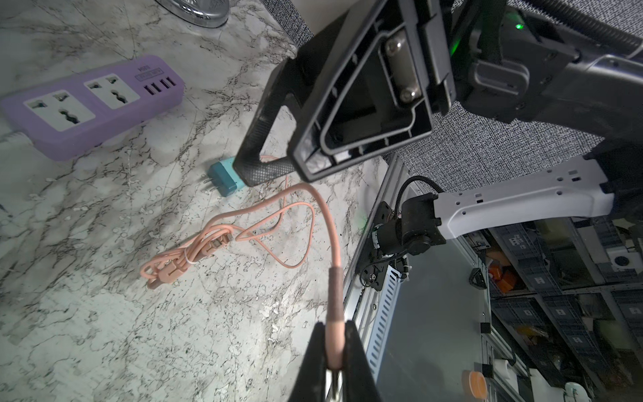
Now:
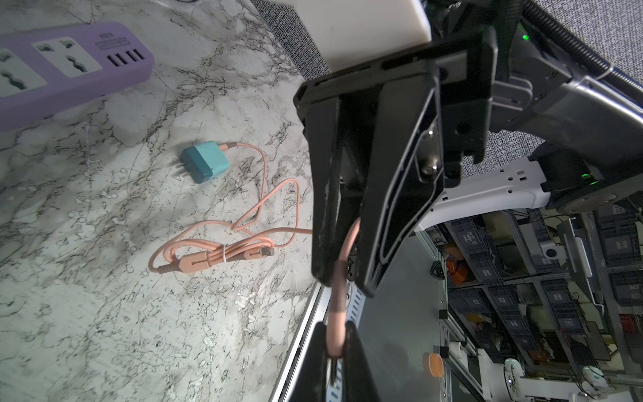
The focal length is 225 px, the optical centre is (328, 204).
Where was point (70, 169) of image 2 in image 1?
[115, 189]
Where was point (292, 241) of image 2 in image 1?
[315, 249]
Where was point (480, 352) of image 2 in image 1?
[533, 372]
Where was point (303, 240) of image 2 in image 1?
[327, 248]
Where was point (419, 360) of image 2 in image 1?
[457, 378]
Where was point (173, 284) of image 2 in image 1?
[201, 294]
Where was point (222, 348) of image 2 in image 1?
[247, 357]
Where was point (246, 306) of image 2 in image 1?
[270, 316]
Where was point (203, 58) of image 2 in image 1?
[229, 77]
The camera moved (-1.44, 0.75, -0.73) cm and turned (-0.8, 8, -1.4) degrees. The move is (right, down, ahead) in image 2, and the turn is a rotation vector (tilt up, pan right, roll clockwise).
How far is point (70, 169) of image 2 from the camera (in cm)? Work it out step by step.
In image 1: (115, 189)
Lens distortion: small
Corrected for the turn = (115, 189) rotated by (0.8, -8, 1.4) degrees = (46, 177)
Disparity in x = 46 - 70 = -24 px
Pixels from centre = 46 - 328 = -282 px
Depth = (focal length * move right - pixels from centre * move ahead) / disparity = (225 * (-1.44) - (-282) * (-0.73)) / (-24) = (-324 - 205.86) / (-24) = -529.86 / (-24) = 22.1 cm
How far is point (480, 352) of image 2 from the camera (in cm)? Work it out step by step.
In image 1: (533, 372)
Lens distortion: small, but non-square pixels can throw off triangulation
Estimated depth: about 83.7 cm
